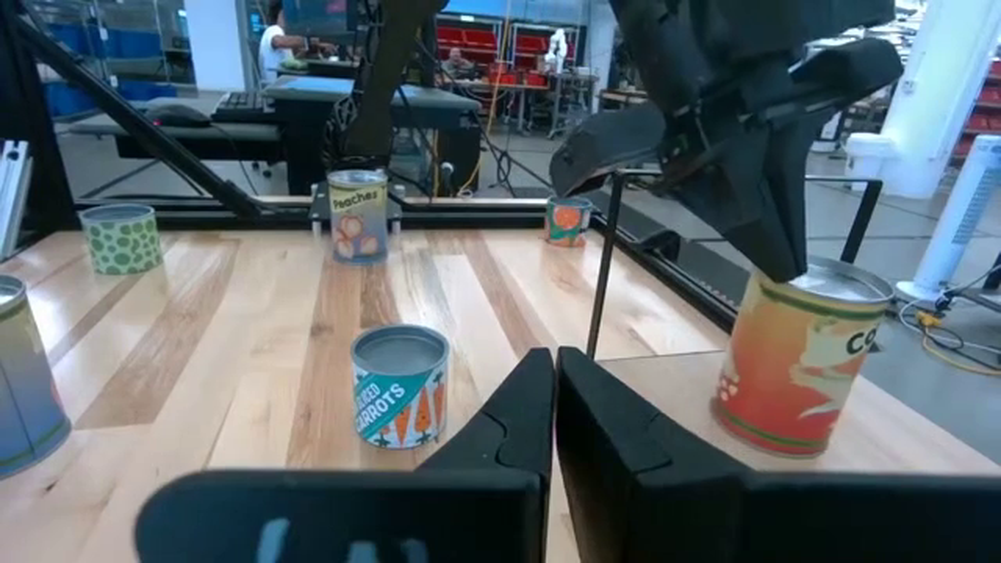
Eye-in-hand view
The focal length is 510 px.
The true length of the orange-labelled can, not its pixel size, is 11.2 cm.
In this image, the depth of the orange-labelled can is roughly 27.1 cm.
